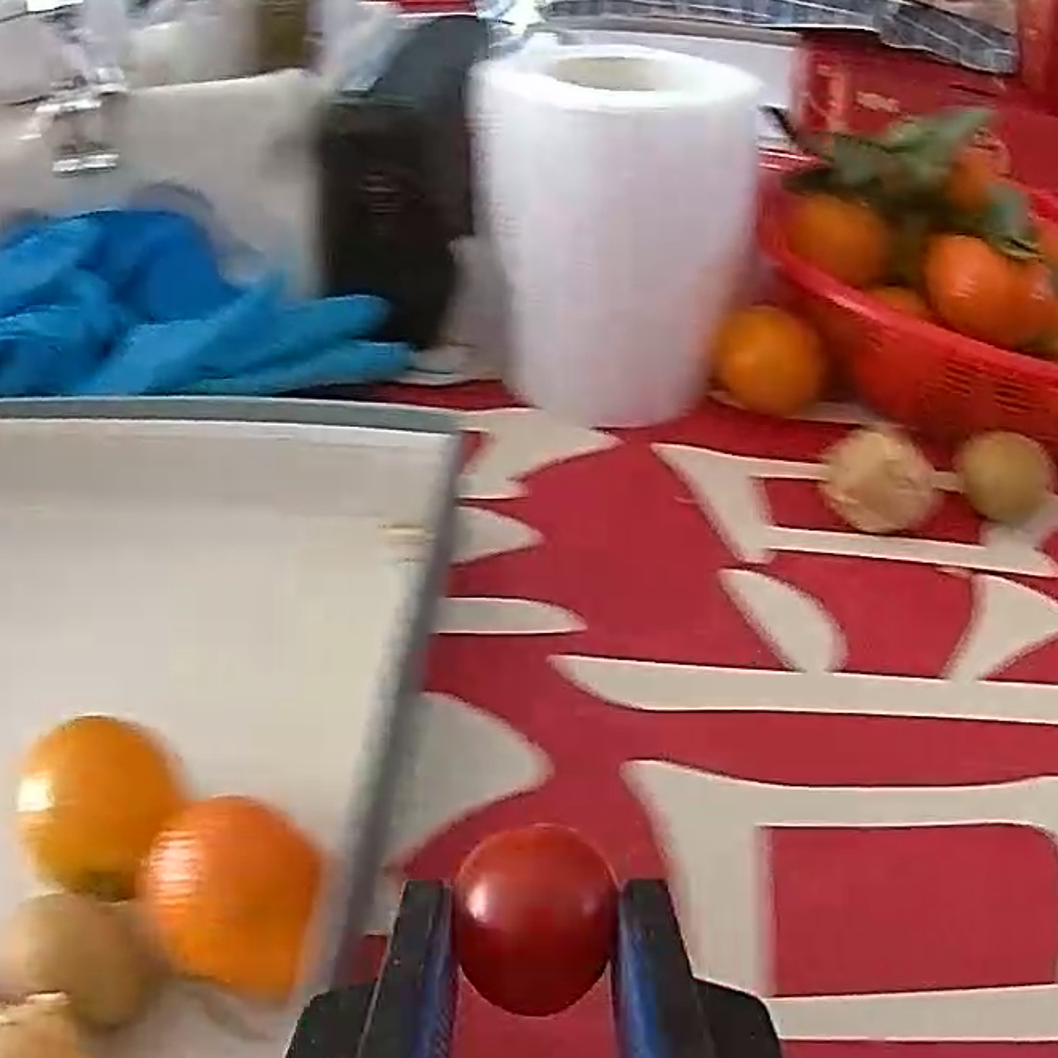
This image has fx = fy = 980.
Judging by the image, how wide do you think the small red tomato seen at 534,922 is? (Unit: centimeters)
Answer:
My estimate is 1.9 centimeters.
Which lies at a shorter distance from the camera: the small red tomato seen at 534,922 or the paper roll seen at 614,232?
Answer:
Going with the small red tomato.
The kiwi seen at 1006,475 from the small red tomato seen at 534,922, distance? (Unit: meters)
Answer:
That's roughly 0.201 meters.
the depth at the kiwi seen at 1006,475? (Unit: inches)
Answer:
Estimated at 9.5 inches.
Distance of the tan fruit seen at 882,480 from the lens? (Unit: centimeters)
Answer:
Somewhere near 23.8 centimeters.
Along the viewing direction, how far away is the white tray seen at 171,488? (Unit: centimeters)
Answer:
I'd estimate 24.7 centimeters.
